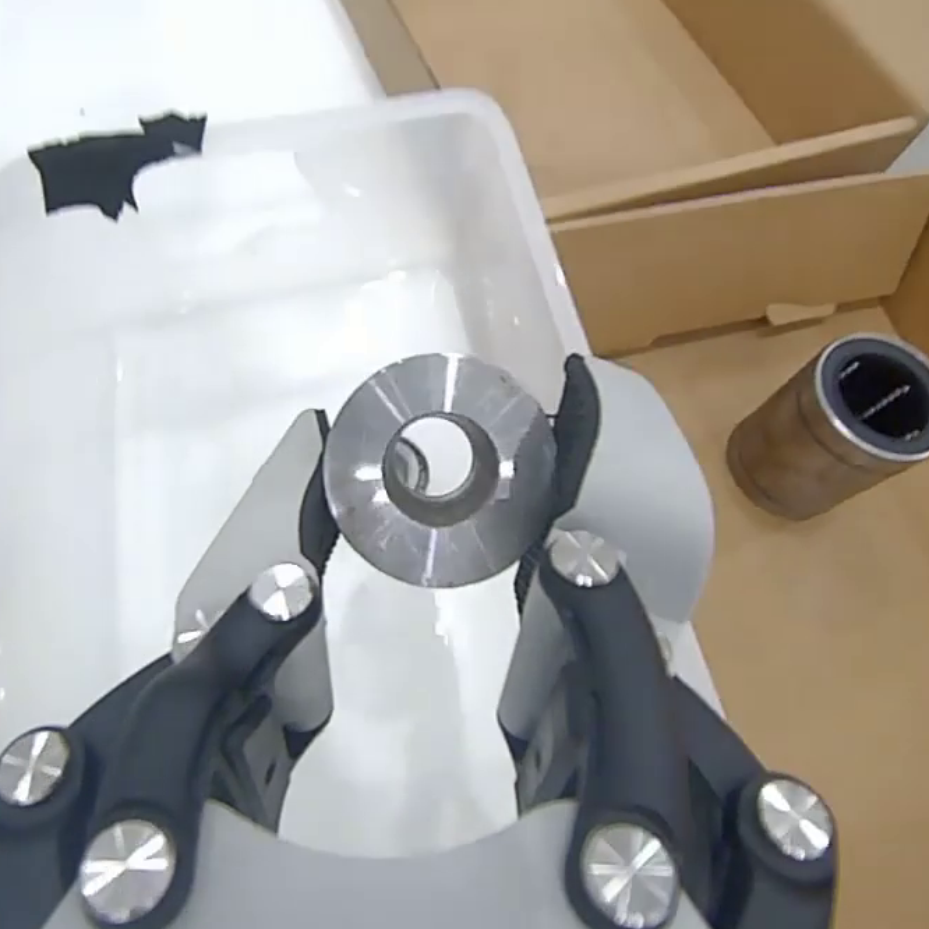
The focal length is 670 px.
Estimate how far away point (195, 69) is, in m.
0.402
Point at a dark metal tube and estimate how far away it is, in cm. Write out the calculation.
Location: (868, 409)
Endpoints: (807, 365), (869, 485)
Apparent span = √((869 - 807)² + (485 - 365)²) = 135 px
Actual span ≈ 4.8 cm
Depth = focal length · actual span / apparent span = 670 · 4.8 / 135 = 23.8 cm
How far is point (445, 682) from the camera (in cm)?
25.9
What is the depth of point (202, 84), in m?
0.398
